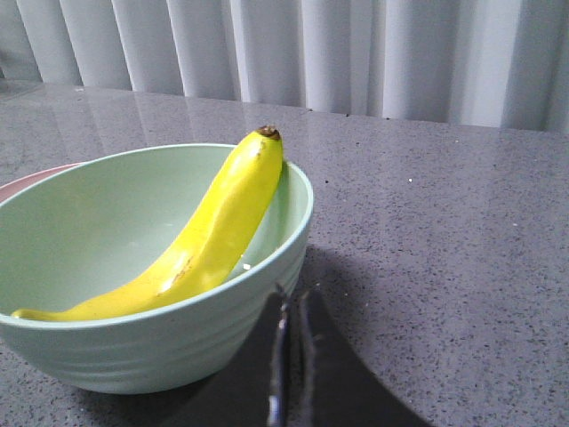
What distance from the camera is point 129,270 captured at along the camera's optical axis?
1.046 ft

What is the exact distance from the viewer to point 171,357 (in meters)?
0.19

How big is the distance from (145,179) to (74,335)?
18.1cm

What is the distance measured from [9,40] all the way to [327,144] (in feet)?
3.12

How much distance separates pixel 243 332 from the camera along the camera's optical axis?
0.21 metres

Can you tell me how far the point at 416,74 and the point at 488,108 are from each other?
111 mm

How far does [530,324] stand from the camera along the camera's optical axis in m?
0.28

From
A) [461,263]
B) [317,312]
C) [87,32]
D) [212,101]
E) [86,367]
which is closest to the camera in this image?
[317,312]

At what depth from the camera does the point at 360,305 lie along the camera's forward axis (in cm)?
30.9

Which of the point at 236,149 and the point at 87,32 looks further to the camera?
the point at 87,32

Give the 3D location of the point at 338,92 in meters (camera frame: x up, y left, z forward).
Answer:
(0.184, -0.082, 0.713)

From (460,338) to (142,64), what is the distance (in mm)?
821

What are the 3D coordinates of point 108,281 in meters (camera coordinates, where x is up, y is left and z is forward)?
(-0.054, 0.126, 0.308)

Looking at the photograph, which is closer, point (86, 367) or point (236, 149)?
point (86, 367)

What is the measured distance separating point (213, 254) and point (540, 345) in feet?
0.68

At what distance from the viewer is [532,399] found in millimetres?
236

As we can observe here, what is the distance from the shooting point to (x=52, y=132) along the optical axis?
72.2cm

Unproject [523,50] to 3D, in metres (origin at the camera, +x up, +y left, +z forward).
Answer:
(0.191, -0.292, 0.546)

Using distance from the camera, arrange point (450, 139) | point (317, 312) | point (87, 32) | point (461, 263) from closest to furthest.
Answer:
point (317, 312) < point (461, 263) < point (450, 139) < point (87, 32)

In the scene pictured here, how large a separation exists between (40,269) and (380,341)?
8.72 inches

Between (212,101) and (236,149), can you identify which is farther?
(212,101)

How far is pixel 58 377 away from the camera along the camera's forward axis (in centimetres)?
20.2

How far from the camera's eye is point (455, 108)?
0.64 metres
